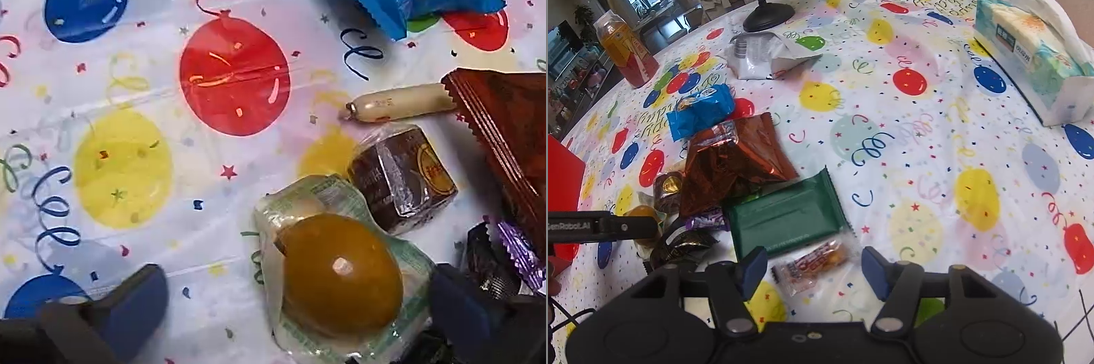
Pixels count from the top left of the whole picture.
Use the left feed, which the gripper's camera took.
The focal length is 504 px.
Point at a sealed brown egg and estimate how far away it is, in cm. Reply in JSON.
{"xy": [342, 281], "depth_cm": 15.1}
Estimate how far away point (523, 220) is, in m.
0.17
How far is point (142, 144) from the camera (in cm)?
18.1
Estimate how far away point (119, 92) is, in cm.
18.6
